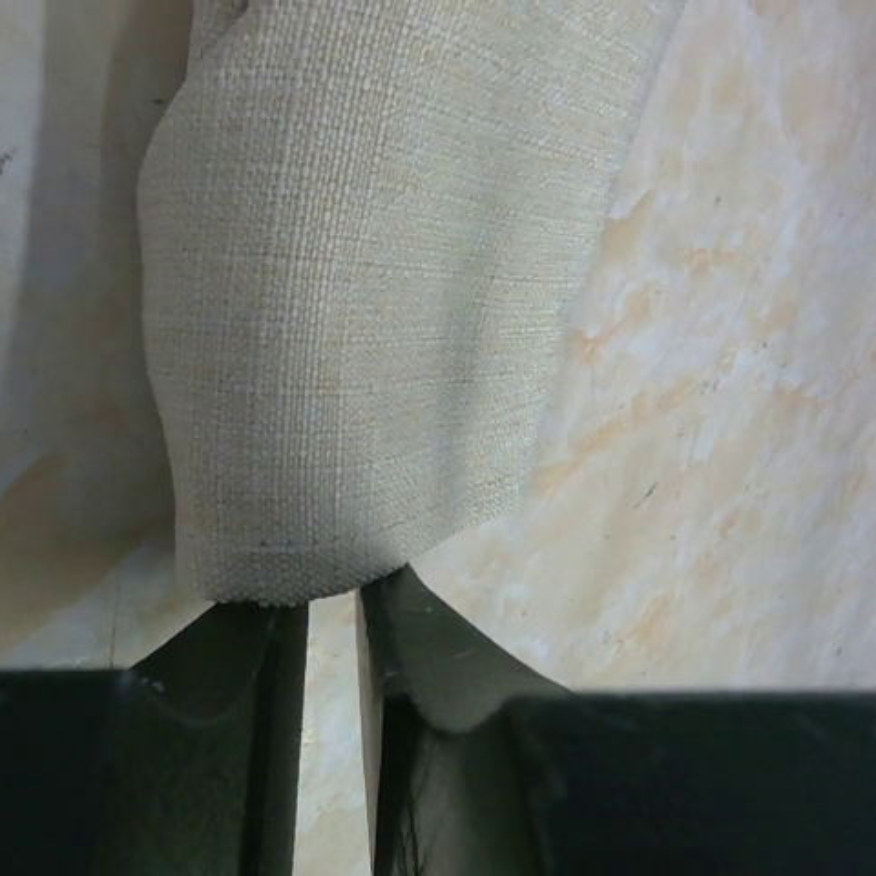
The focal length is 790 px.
[INFO] the cloth located at (391, 137) depth estimate: 10 cm
